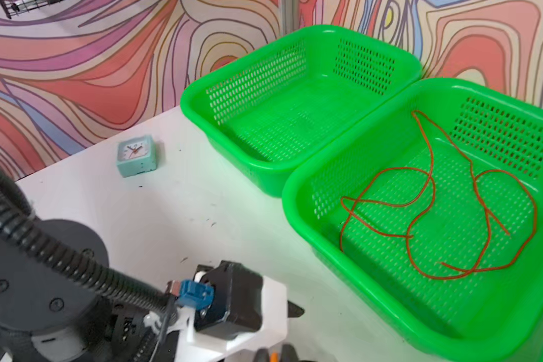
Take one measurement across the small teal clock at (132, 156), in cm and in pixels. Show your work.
Physical size ≈ 6.7 cm
Edges: (116, 161), (155, 151)
Size in pixels = sqrt((155 - 116)^2 + (161 - 151)^2) = 40 px
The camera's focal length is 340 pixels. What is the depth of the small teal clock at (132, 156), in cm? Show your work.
Distance from the camera = focal length * physical size / size in pixels = 340 * 6.7 / 40 = 57.0 cm
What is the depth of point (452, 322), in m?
0.377
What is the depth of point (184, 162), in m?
0.595
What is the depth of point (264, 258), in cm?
45.4
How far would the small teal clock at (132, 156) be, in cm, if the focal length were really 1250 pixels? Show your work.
Distance from the camera = focal length * physical size / size in pixels = 1250 * 6.7 / 40 = 209.4 cm
